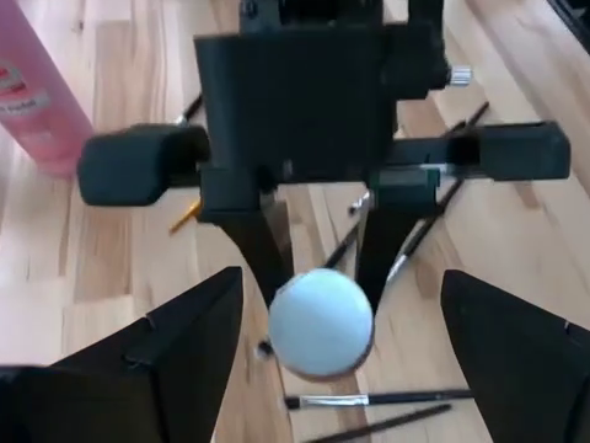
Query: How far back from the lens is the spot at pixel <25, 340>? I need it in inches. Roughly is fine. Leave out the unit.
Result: 10
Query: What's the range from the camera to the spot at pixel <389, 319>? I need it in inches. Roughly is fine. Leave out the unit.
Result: 10
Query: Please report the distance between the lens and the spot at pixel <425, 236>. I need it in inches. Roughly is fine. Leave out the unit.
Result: 11
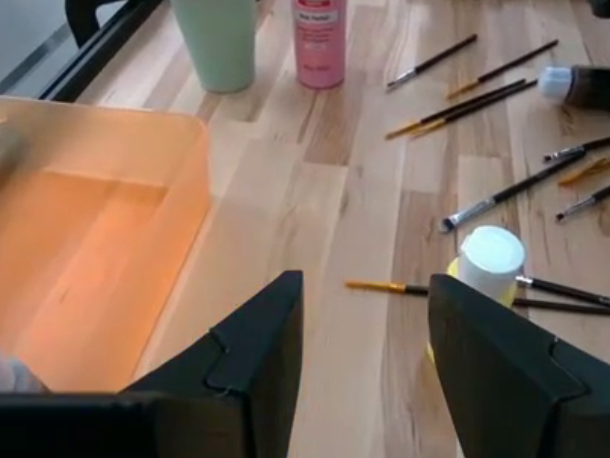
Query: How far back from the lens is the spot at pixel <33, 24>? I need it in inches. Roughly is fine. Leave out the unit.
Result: 95
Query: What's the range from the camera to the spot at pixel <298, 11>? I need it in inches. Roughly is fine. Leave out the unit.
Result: 17
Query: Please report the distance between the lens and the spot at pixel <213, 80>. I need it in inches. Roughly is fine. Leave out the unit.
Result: 18
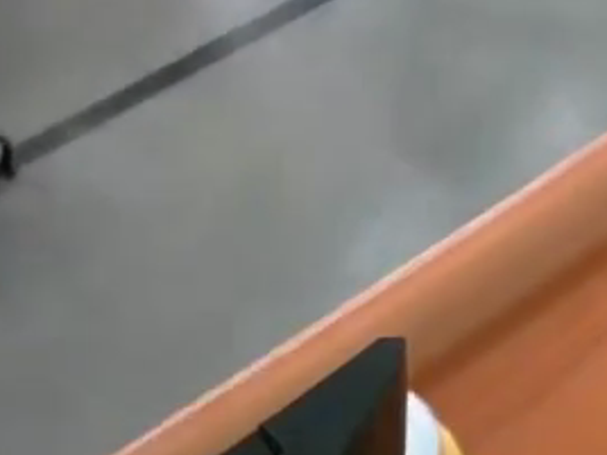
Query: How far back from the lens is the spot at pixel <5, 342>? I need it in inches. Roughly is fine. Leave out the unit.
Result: 57
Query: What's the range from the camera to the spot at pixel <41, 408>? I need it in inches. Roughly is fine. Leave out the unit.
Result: 53
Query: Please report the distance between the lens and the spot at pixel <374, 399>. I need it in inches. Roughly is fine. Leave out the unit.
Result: 3
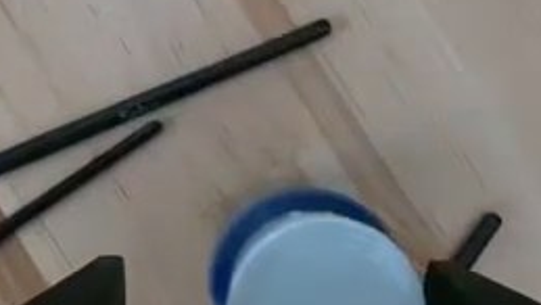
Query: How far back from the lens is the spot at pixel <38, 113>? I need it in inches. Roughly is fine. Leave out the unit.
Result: 7
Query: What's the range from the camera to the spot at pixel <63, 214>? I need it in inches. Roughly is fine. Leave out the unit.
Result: 7
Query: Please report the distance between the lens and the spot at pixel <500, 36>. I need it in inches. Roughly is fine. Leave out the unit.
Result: 8
